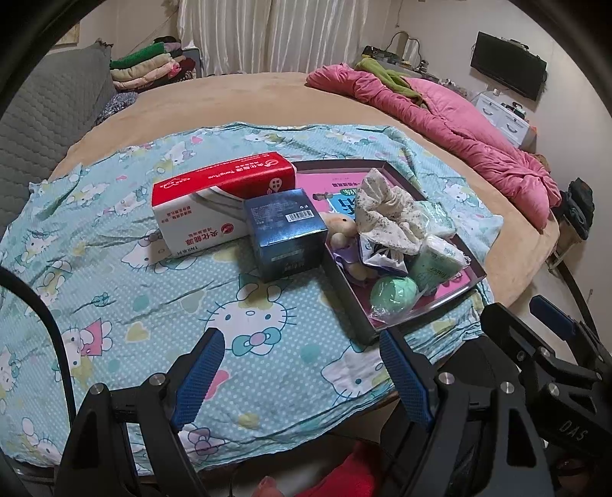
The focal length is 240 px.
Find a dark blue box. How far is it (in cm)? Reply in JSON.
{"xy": [287, 232], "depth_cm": 23.2}
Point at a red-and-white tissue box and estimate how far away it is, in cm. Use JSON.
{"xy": [198, 213], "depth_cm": 24.3}
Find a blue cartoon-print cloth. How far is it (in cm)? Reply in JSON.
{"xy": [128, 307], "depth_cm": 21.6}
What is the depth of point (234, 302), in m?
0.25
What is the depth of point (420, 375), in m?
0.07
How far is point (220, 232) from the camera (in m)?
0.28
